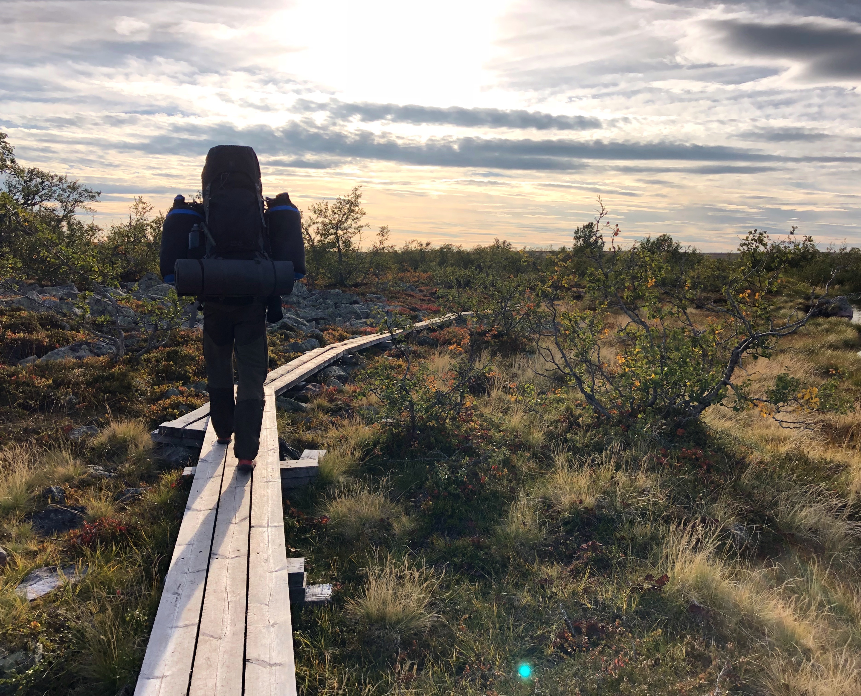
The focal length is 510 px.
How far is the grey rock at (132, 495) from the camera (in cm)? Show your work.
Opposite edges: (115, 496), (151, 488)
Actual span ≈ 33.8 cm
Span in the image = √((151 − 115)² + (496 − 488)²) = 37 px
Depth = focal length × actual span ÷ span in the image = 510 × 33.8 ÷ 37 = 465.9 cm
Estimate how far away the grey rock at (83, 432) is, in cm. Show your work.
Opposite edges: (68, 435), (98, 428)
Actual span ≈ 35.7 cm
Span in the image = √((98 − 68)² + (435 − 428)²) = 31 px
Depth = focal length × actual span ÷ span in the image = 510 × 35.7 ÷ 31 = 587.3 cm
